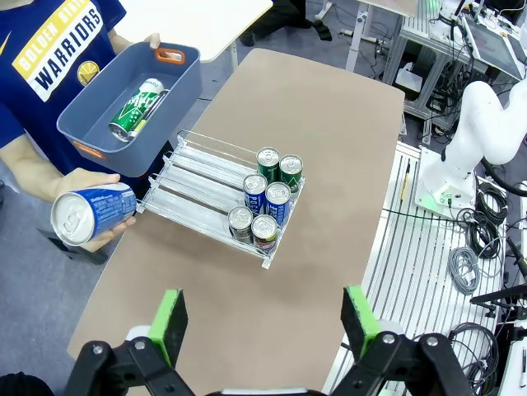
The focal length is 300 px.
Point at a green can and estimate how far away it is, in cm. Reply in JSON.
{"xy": [291, 165], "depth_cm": 63.1}
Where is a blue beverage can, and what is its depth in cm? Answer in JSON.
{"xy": [255, 183], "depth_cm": 61.3}
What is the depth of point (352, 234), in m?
0.709
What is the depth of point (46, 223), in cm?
123.6
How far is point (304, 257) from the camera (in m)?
0.686
